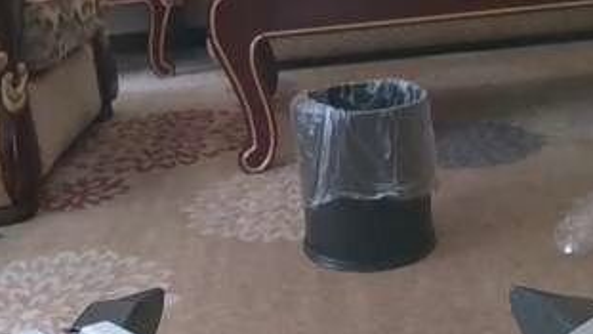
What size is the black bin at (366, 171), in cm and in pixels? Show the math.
True size ~ 32.3 cm
Edges: (358, 83), (376, 270)
Apparent size = sqrt((376 - 358)**2 + (270 - 83)**2) = 188 px
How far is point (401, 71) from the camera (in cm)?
259.6
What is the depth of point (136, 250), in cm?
135.6
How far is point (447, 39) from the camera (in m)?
2.837
